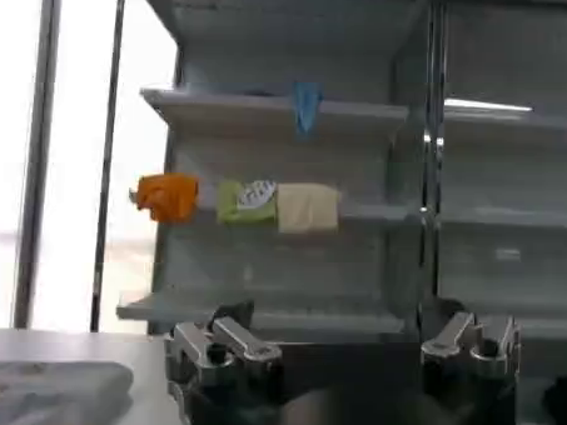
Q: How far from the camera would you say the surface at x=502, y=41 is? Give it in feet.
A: Maybe 5.0 ft.
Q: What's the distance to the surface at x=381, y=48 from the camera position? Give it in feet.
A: Somewhere near 5.4 ft.
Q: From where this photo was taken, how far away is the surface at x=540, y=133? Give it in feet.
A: I'd estimate 4.5 ft.
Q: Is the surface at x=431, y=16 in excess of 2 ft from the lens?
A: Yep.
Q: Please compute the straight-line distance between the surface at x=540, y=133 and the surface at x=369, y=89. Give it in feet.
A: That's roughly 2.3 ft.
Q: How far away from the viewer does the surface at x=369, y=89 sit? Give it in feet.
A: I'd estimate 5.7 ft.
